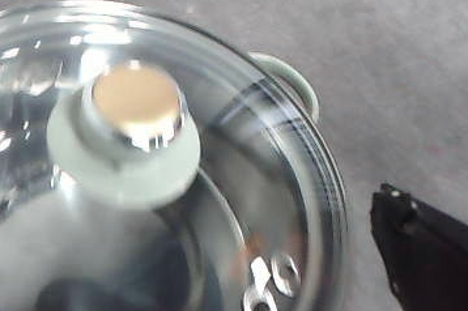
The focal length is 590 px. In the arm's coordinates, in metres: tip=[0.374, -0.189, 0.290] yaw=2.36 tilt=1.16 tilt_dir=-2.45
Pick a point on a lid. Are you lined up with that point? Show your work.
Lid: at (94, 191)
Where the gripper would land, going straight down: below the picture
Offset right in the picture ≈ -0.014 m
Offset up in the picture ≈ 0.076 m
Picture right, in the arm's axes = (cos(yaw), sin(yaw)) = (cos(2.36), sin(2.36)) = (-0.710, 0.704)
Picture up, in the arm's axes = (-sin(yaw), cos(yaw)) = (-0.704, -0.710)
Move = offset right × picture right + offset up × picture up = -0.014 × (-0.710, 0.704) + 0.076 × (-0.704, -0.710) = (-0.044, -0.064) m
Target = tip + move = (0.374, -0.189) + (-0.044, -0.064) = (0.330, -0.253) m
Distance to move = √((-0.044)² + (-0.064)²) = 0.078 m
Lined up (within 0.02 m)? 0.078 ≥ 0.02, so no
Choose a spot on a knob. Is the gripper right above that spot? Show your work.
Knob: at (128, 127)
Where the gripper would land, going straight down: below the picture
Offset right in the picture ≈ -0.004 m
Offset up in the picture ≈ 0.091 m
Picture right, in the arm's axes = (cos(yaw), sin(yaw)) = (cos(2.36), sin(2.36)) = (-0.710, 0.704)
Picture up, in the arm's axes = (-sin(yaw), cos(yaw)) = (-0.704, -0.710)
Move = offset right × picture right + offset up × picture up = -0.004 × (-0.710, 0.704) + 0.091 × (-0.704, -0.710) = (-0.061, -0.067) m
Target = tip + move = (0.374, -0.189) + (-0.061, -0.067) = (0.313, -0.256) m
Distance to move = √((-0.061)² + (-0.067)²) = 0.091 m
Lined up (within 0.02 m)? 0.091 ≥ 0.02, so no
